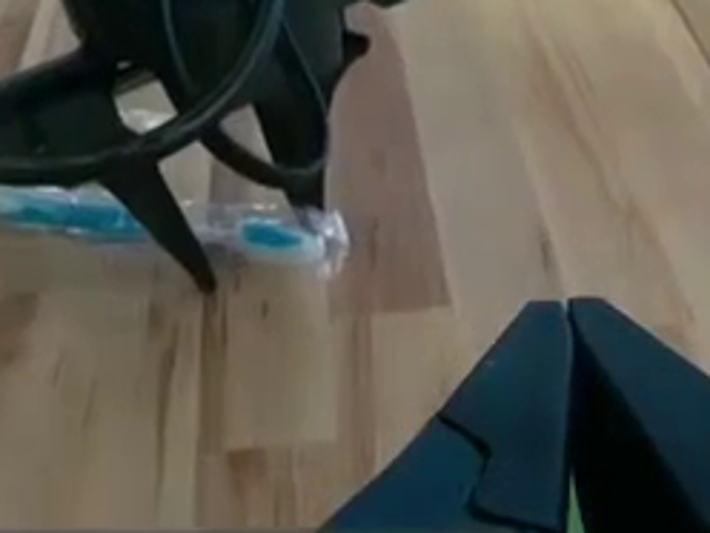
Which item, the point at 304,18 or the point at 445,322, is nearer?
the point at 304,18

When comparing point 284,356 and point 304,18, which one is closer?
point 304,18

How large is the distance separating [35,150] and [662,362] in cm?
23.5

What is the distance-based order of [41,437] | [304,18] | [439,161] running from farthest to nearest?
[439,161] > [41,437] > [304,18]

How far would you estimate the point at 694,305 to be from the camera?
0.335 metres

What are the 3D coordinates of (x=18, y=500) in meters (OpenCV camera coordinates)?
(-0.096, 0.067, 0.294)

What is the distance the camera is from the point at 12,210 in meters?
0.372

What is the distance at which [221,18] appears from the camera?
265 millimetres

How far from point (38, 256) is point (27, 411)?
0.069m

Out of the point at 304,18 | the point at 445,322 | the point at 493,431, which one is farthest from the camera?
the point at 445,322

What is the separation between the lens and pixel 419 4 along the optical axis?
47.4 centimetres

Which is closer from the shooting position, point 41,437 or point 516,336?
point 516,336

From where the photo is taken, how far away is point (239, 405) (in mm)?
313

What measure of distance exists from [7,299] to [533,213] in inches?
7.71

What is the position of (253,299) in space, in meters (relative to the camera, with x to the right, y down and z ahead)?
(-0.035, 0.011, 0.343)

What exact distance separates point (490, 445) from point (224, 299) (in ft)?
0.918

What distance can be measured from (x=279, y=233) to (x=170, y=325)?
55 mm

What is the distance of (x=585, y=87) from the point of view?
426mm

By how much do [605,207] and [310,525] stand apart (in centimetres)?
17.4

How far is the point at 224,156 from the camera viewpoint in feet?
1.078

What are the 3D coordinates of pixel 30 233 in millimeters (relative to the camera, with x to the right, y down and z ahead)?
(-120, -14, 369)

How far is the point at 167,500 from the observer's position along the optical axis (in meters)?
0.291

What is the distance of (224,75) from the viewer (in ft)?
0.878
